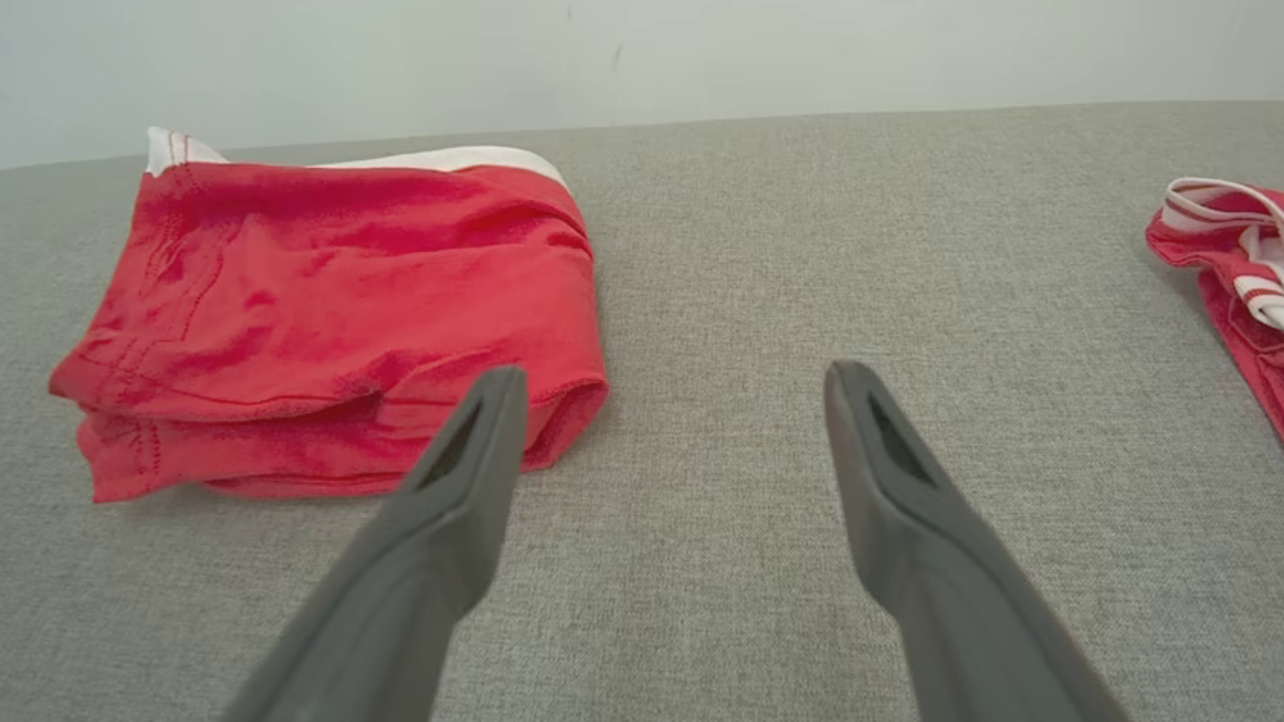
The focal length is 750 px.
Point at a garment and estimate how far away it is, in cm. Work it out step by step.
Position in the image: (330, 289)
Endpoints: (94, 316), (595, 302)
Apparent size = sqrt((595 - 94)^2 + (316 - 302)^2) = 501 px
True size ≈ 15.8 cm
Depth = focal length * true size / apparent size = 750 * 15.8 / 501 = 23.7 cm
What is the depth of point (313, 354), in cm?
22.4
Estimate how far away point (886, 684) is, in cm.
18.0
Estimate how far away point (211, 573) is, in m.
0.22
